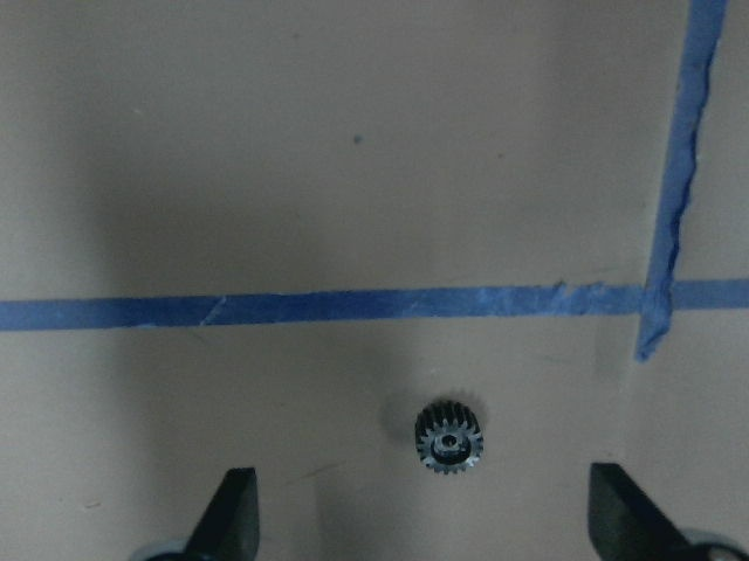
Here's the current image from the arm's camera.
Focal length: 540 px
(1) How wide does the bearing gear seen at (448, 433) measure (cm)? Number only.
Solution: 2.2
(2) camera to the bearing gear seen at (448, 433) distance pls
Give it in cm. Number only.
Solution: 17.9
